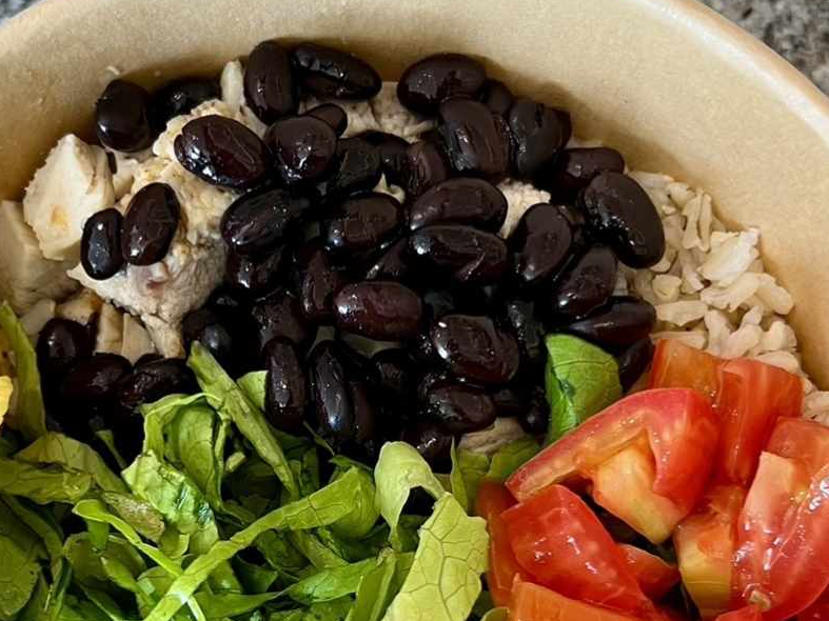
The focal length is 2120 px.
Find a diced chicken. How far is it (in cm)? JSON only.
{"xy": [66, 195], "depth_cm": 28.5}
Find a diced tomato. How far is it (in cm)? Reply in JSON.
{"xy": [798, 517], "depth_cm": 26.8}
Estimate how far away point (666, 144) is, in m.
0.294
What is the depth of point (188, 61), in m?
0.289
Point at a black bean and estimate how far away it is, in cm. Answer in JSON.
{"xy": [460, 252], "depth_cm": 27.6}
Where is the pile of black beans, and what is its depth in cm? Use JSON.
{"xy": [373, 252], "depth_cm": 28.1}
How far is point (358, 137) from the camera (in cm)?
28.6
